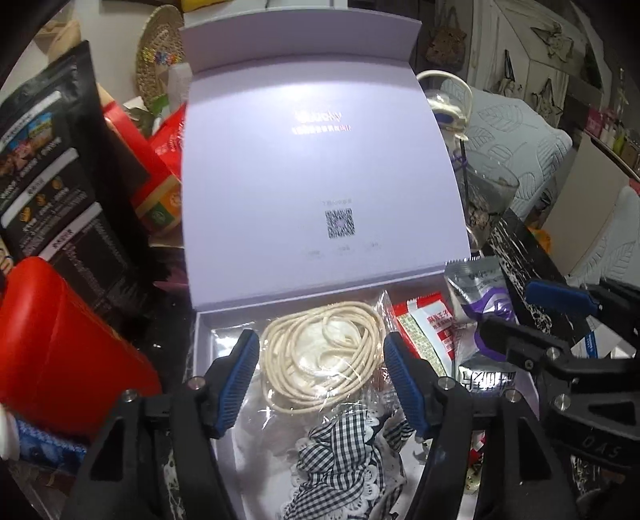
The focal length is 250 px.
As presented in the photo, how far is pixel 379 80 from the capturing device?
17.3 centimetres

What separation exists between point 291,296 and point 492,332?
0.125 m

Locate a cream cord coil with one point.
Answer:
[322, 353]

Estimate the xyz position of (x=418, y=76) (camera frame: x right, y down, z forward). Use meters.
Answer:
(0.138, -0.267, 0.238)

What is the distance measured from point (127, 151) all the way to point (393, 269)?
0.217 m

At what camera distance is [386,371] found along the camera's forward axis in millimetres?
140

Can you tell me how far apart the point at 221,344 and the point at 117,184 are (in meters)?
0.151

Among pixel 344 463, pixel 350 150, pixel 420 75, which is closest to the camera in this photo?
pixel 344 463

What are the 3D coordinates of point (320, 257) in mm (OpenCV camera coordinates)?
(1, -8, 164)

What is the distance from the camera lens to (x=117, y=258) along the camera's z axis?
0.503ft

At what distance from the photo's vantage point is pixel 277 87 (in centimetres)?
16.3

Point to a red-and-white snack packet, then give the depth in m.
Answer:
(430, 334), 0.160 m

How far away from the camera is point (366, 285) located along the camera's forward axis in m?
0.169

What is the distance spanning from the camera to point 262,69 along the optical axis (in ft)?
0.532

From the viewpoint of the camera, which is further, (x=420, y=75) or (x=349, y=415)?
(x=420, y=75)

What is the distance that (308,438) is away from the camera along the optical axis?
11.3cm

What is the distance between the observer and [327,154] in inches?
6.53

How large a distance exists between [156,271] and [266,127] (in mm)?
163
